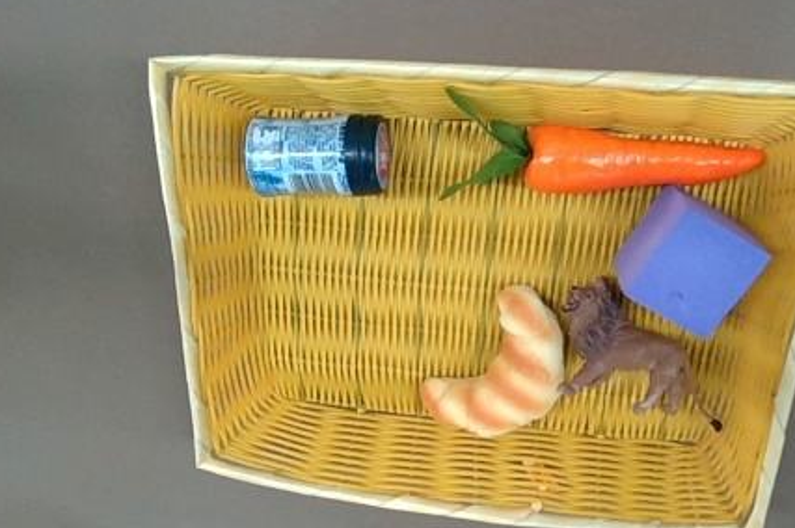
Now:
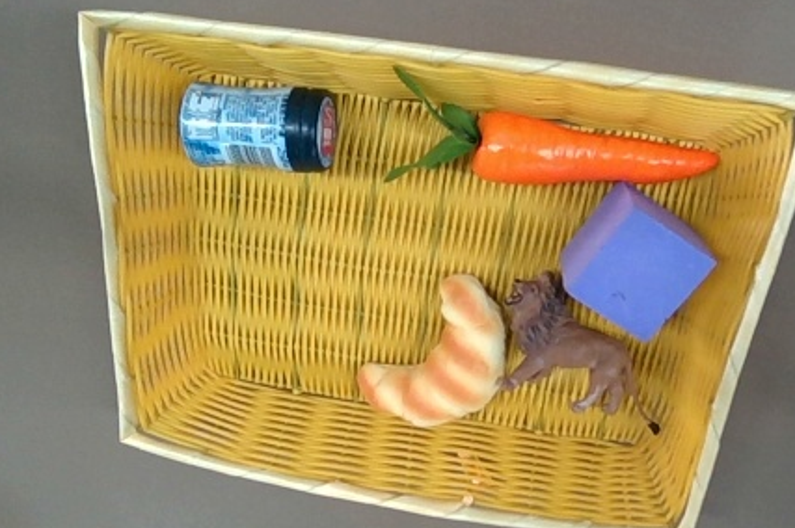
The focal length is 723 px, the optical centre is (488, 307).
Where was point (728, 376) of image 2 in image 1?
[790, 368]
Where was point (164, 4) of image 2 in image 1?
[221, 46]
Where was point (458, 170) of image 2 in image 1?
[510, 183]
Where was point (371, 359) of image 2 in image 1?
[432, 374]
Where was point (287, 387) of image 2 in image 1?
[352, 406]
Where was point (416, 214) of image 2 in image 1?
[470, 230]
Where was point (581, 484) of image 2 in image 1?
[647, 485]
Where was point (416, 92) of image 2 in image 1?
[467, 111]
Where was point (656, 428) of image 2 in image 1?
[718, 425]
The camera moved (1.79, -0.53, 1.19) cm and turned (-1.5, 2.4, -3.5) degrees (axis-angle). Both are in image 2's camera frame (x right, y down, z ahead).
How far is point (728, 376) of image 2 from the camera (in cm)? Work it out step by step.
In image 1: (790, 368)
Lens distortion: small
With the camera's turn undone = (790, 368) rotated by (1.5, -2.4, 3.5) degrees = (751, 365)
Disparity in x = 751 - 728 = 23 px
Pixels from centre = 751 - 488 = 263 px
Depth = (focal length * move right - pixels from centre * move ahead) / disparity = (723 * 1.79 - 263 * 1.19) / 23 = (1294.17 - 312.97) / 23 = 981.2 / 23 = 42.7 cm
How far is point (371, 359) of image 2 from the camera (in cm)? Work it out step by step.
In image 1: (432, 374)
Lens distortion: small
With the camera's turn undone = (432, 374) rotated by (1.5, -2.4, 3.5) degrees = (398, 351)
Disparity in x = 398 - 371 = 27 px
Pixels from centre = 398 - 488 = -90 px
Depth = (focal length * move right - pixels from centre * move ahead) / disparity = (723 * 1.79 - (-90) * 1.19) / 27 = (1294.17 - (-107.1)) / 27 = 1401.27 / 27 = 51.9 cm
